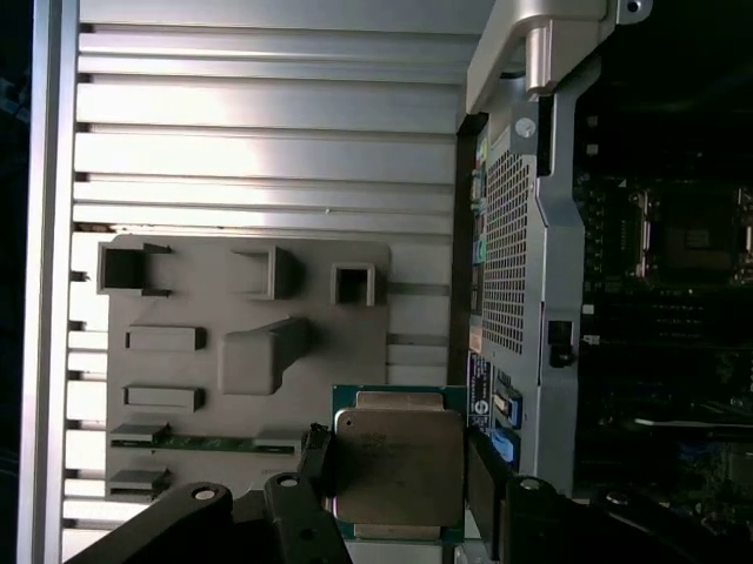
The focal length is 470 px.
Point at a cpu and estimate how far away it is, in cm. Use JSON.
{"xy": [399, 476], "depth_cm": 15.1}
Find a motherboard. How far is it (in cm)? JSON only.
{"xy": [671, 354], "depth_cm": 34.4}
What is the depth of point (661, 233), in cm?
34.2
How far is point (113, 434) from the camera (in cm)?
33.9
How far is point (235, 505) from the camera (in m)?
0.11
